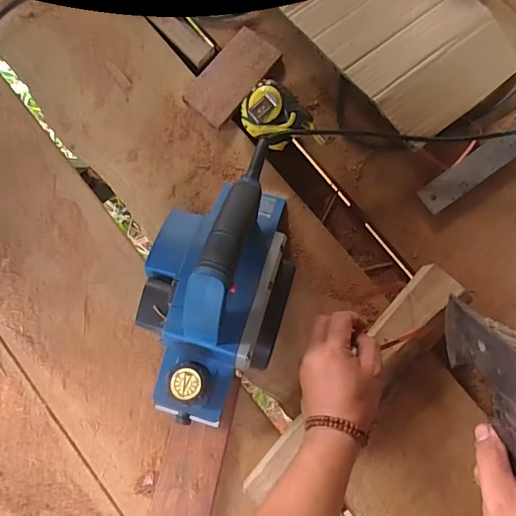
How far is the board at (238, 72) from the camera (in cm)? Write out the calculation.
Endpoints: (263, 38), (199, 113)
Actual span ~ 12.8 cm
Span in pixels = sqrt((263 - 199)**2 + (113 - 38)**2) = 99 px
Focal length ~ 440 px
Distance = focal length * actual span / span in pixels = 440 * 12.8 / 99 = 56.9 cm
